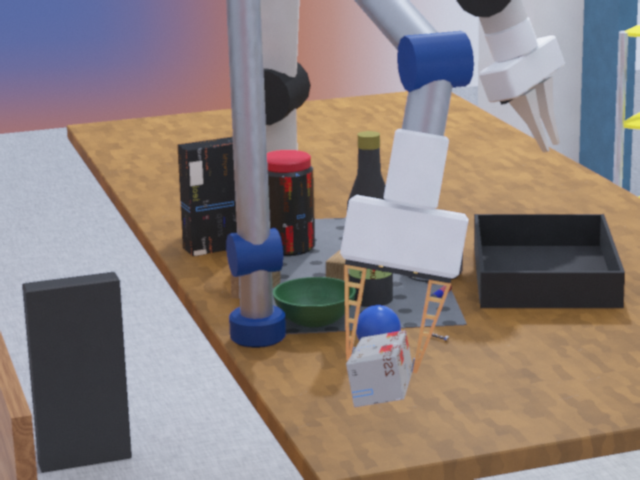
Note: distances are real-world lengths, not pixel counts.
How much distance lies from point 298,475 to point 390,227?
2201 millimetres

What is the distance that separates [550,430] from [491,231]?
2.019 feet

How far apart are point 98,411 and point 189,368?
591mm

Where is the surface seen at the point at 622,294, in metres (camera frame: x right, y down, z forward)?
(0.399, 0.072, 2.099)

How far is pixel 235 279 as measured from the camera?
215.9 centimetres

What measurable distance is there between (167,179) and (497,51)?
0.65 m

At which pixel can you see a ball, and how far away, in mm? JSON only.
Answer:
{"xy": [377, 322], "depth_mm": 1957}

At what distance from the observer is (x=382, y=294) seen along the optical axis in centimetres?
212.5

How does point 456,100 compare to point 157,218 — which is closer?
point 157,218

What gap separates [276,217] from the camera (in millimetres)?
2305

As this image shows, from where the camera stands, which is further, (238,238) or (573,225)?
(573,225)

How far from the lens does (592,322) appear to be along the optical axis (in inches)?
81.17

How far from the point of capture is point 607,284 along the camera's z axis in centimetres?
209.6

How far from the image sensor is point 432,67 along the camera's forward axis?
1.51 m

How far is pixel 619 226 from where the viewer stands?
2427 millimetres

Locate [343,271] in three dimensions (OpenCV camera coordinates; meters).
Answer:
(0.033, 0.044, 2.213)

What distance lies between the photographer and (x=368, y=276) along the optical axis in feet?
6.93

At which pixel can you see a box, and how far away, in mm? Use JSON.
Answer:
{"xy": [380, 369], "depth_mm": 1464}

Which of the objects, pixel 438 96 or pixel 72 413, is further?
pixel 72 413
